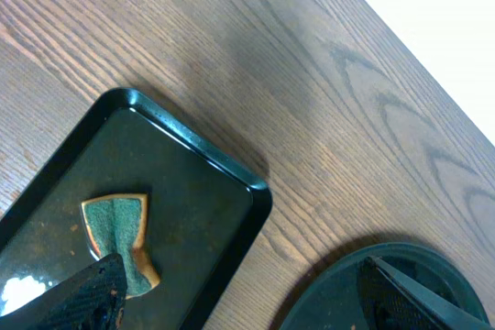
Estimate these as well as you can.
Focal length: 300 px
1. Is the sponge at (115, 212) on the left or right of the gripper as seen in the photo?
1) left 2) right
1
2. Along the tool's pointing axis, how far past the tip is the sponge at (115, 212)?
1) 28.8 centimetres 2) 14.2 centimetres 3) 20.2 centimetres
2
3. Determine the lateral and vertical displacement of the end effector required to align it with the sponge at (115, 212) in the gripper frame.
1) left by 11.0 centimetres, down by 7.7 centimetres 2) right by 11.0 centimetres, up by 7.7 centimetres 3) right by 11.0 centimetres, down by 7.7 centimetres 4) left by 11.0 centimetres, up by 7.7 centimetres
1
